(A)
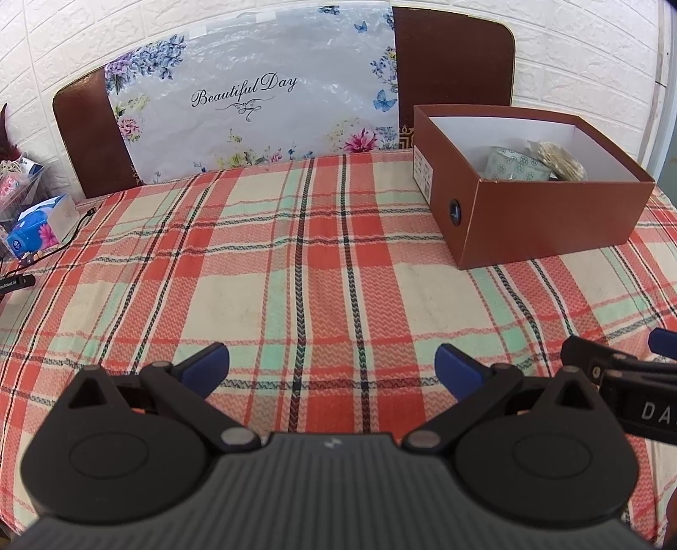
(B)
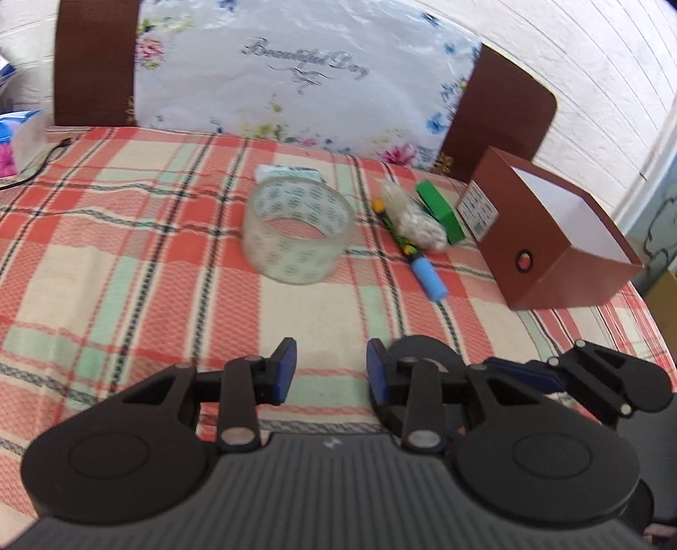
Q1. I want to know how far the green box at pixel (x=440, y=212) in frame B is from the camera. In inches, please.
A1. 11.9

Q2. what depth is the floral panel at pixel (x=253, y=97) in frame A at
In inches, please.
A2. 16.3

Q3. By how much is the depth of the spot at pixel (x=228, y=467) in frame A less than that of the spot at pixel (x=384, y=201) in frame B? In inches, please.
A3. 10.3

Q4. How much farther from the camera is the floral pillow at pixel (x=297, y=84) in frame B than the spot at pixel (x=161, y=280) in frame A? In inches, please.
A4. 2.2

